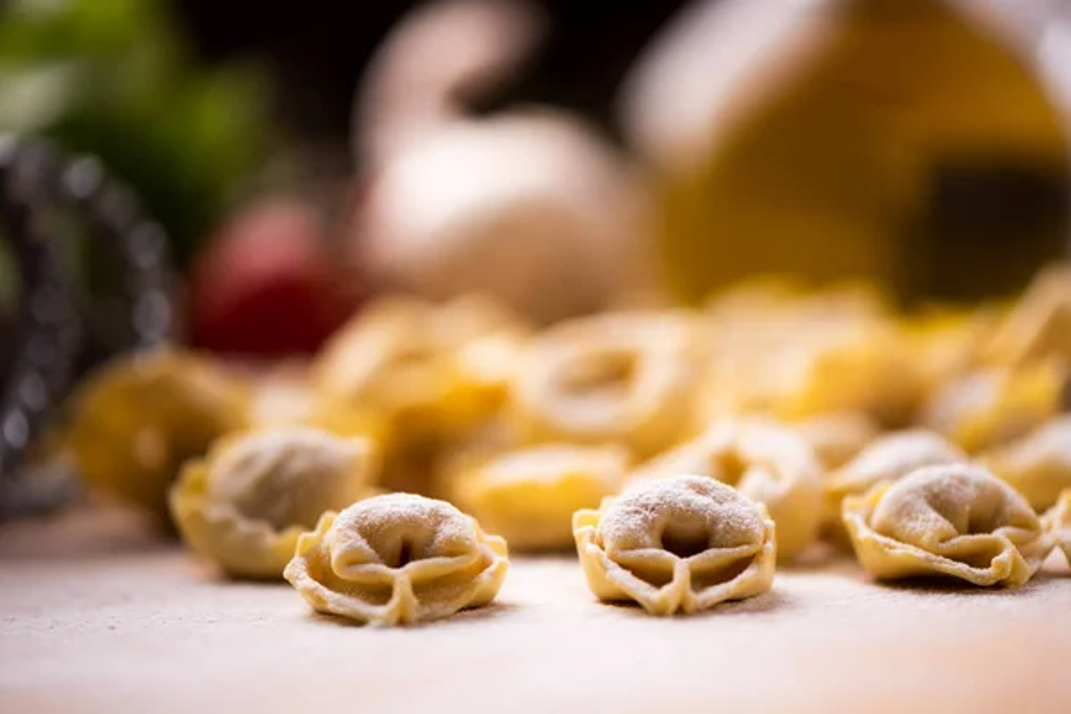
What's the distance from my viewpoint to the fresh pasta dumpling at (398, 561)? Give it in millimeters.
302 millimeters
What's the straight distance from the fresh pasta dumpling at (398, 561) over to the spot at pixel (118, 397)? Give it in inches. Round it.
4 inches
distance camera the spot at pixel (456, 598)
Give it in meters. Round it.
0.30 meters
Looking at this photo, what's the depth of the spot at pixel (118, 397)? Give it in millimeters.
390 millimeters
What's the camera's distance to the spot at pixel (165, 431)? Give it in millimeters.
389 millimeters
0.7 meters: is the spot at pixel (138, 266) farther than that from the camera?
No
